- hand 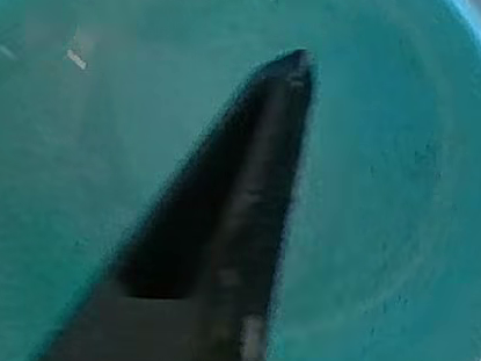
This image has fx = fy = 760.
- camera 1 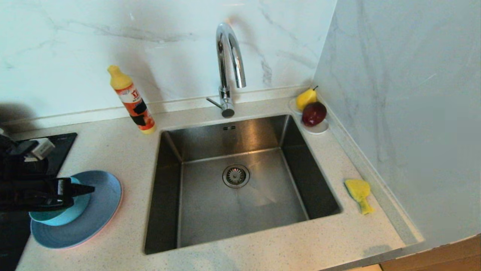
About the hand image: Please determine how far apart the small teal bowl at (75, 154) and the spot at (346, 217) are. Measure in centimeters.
6.5
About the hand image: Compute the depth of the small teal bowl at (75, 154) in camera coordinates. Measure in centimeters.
19.2
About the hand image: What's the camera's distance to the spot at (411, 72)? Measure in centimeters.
17.2
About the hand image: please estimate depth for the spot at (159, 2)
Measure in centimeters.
17.8
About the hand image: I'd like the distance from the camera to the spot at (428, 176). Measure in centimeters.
17.5
